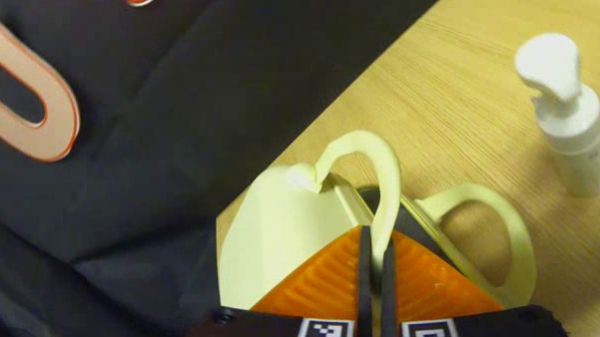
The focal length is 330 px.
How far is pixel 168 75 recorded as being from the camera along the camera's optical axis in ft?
1.712

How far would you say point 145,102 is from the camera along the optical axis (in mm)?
544

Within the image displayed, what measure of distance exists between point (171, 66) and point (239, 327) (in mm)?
544

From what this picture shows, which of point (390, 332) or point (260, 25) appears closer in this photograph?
point (390, 332)

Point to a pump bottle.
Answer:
(569, 116)

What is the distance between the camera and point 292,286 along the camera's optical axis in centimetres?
10.4

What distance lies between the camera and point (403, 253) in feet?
0.403

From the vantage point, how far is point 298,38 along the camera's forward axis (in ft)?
1.734

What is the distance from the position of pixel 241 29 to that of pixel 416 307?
53.7cm

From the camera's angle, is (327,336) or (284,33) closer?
(327,336)

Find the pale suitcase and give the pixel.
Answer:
(281, 229)

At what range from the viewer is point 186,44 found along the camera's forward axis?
49.3 centimetres

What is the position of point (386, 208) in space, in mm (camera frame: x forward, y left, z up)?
(129, -35, -20)

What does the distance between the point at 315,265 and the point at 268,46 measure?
501mm

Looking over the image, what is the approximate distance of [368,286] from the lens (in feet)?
0.336

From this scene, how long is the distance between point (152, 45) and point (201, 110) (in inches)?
6.48

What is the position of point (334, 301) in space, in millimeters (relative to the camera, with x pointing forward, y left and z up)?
(95, -8, -49)

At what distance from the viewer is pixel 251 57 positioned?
20.91 inches

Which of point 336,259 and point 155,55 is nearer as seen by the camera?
point 336,259
